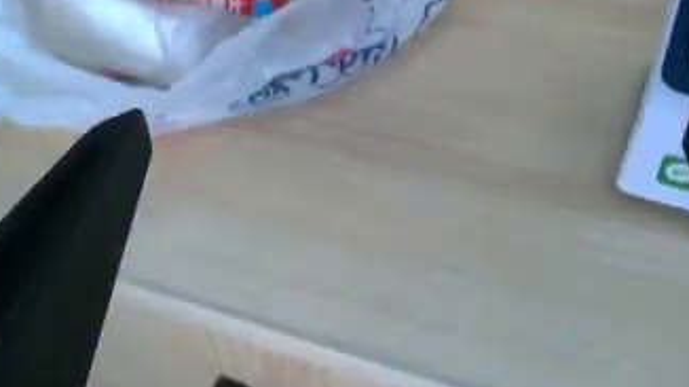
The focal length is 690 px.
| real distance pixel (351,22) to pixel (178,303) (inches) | 7 |
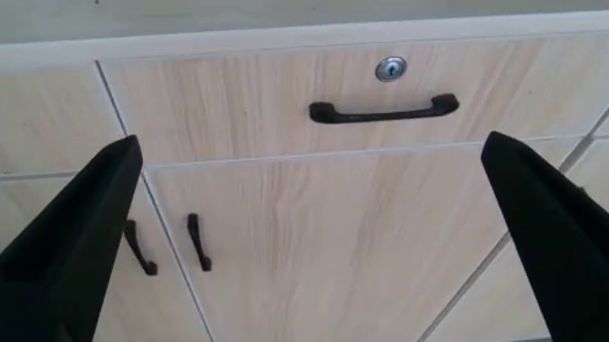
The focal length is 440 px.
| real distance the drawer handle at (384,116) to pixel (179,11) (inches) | 8 |
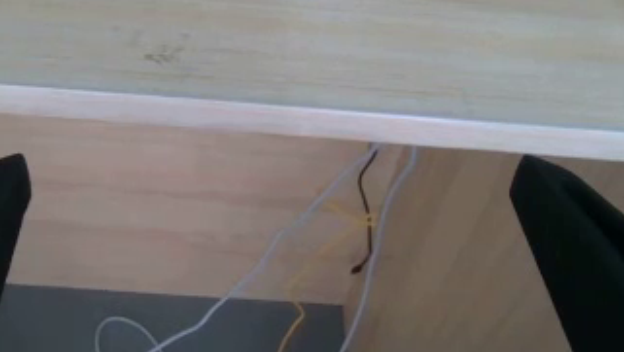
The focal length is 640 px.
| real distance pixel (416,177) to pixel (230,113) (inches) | 26 |
